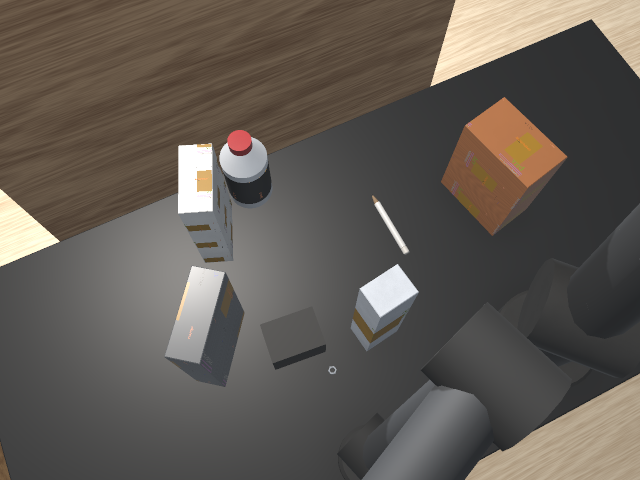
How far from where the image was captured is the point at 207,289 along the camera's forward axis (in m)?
0.624

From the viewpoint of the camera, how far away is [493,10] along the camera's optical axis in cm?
178.3

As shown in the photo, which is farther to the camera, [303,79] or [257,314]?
[303,79]

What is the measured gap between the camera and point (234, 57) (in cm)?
118.4

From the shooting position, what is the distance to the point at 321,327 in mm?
788

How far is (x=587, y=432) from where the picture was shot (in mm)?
1345

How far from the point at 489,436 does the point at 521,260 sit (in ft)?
1.732

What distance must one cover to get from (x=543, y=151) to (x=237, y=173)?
37.8cm

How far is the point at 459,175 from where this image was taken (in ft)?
2.653

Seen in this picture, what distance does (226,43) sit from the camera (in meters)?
1.138

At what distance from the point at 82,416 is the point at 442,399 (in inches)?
22.19

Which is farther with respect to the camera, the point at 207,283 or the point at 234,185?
the point at 234,185

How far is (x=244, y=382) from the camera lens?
76.2 centimetres

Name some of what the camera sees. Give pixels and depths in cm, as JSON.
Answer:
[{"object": "block", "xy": [293, 338], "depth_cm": 73.1}]

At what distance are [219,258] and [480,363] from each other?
530 millimetres

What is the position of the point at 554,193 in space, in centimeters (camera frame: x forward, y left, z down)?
(86.0, -34.1, -6.8)

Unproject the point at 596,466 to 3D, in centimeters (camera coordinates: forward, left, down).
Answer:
(131.9, -61.6, 50.5)

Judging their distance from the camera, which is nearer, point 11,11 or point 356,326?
point 356,326
